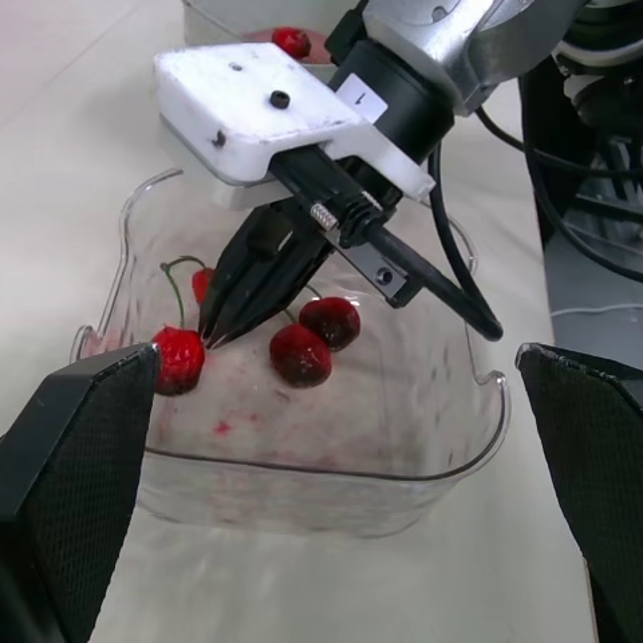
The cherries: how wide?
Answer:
My estimate is 3.2cm.
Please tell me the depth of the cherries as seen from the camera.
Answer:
Looks like 25.4cm.
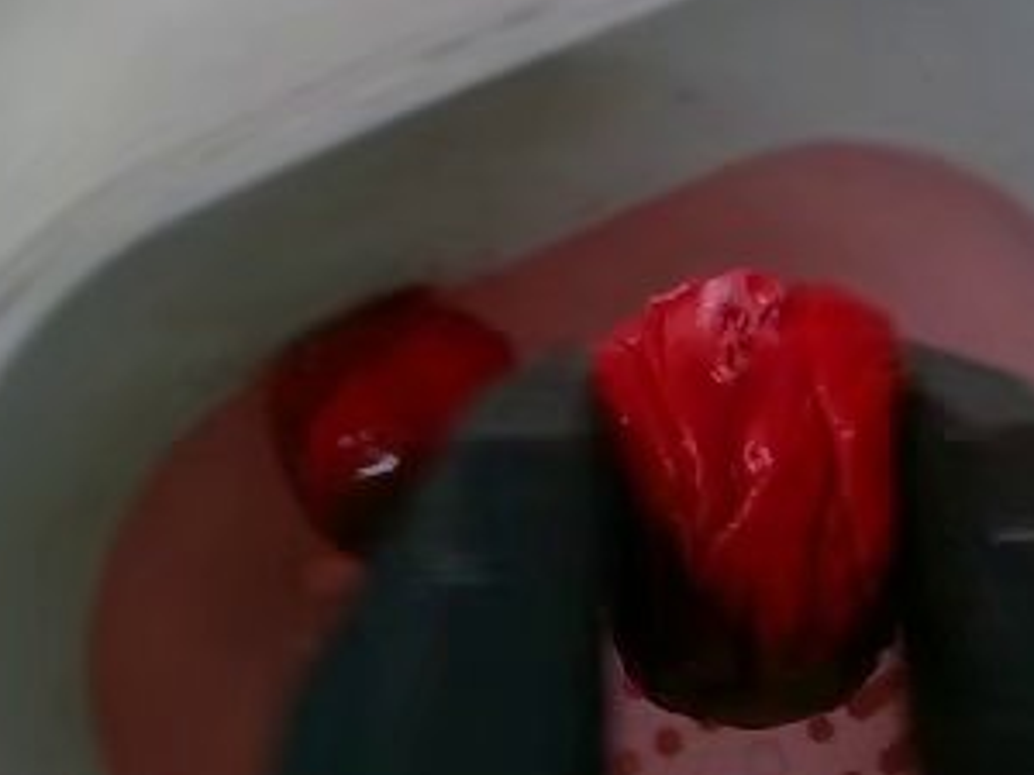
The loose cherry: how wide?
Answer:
My estimate is 1.6cm.
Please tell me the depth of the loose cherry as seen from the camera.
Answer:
Looks like 7.8cm.
